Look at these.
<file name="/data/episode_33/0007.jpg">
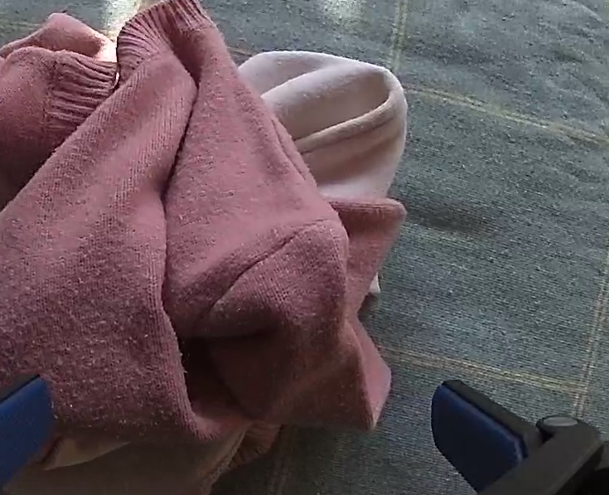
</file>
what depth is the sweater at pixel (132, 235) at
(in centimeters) approximately 22.2 cm
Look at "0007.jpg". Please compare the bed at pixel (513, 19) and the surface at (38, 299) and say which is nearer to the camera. the surface at (38, 299)
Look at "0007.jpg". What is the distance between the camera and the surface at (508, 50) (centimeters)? approximately 35.8 cm
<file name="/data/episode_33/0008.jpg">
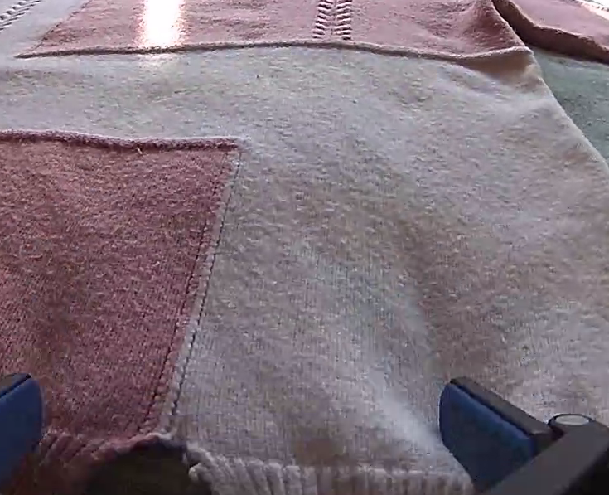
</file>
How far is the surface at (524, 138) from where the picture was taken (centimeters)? approximately 23.9 cm
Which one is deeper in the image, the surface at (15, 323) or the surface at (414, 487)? the surface at (15, 323)
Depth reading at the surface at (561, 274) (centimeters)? approximately 18.0 cm
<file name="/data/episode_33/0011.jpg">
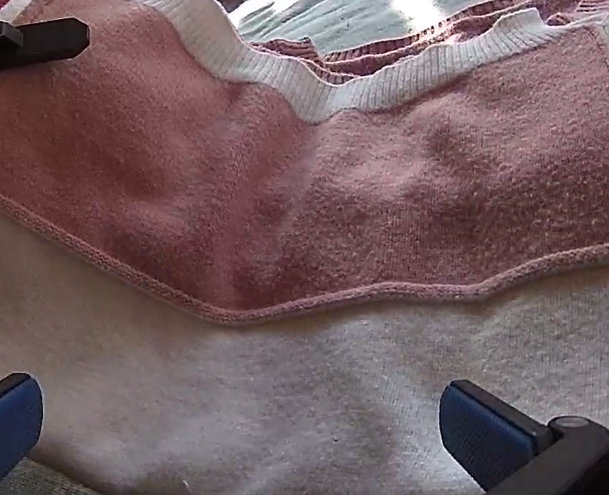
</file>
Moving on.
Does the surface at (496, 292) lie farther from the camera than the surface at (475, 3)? no
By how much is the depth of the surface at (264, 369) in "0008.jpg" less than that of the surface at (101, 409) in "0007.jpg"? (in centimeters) 5.2 cm
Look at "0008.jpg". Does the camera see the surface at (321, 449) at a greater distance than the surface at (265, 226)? no
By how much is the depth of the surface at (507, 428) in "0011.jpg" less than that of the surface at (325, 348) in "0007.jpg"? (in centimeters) 12.0 cm
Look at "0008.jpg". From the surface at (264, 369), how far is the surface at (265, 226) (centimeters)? approximately 5.4 cm
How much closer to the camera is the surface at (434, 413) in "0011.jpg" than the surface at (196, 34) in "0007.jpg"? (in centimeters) 11.6 cm
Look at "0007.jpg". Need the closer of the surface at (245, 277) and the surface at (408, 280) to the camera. the surface at (245, 277)
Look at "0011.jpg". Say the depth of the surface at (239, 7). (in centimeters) approximately 69.6 cm
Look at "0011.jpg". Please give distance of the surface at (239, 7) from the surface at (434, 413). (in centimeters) approximately 63.3 cm
